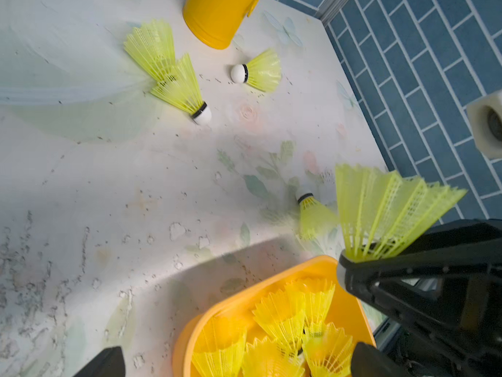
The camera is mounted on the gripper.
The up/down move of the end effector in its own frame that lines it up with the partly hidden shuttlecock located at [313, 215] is 0.090 meters down.
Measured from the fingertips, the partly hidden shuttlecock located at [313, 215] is 0.308 meters away.
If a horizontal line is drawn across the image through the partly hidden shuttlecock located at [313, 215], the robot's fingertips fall below it.
